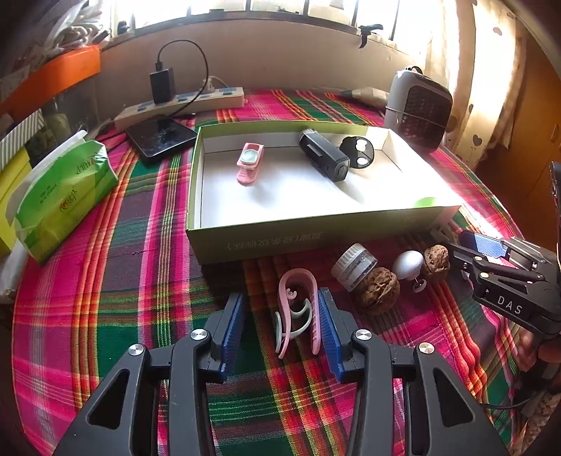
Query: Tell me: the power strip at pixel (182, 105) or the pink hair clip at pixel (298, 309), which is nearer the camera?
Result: pink hair clip
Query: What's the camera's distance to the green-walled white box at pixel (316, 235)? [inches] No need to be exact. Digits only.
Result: 5
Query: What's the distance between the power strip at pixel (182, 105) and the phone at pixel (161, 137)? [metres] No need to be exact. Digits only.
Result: 0.12
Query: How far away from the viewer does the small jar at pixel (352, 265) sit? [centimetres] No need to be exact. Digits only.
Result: 12
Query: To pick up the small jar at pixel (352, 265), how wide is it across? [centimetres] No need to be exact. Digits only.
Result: 3
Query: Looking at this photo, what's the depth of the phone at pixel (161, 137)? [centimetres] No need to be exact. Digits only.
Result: 24
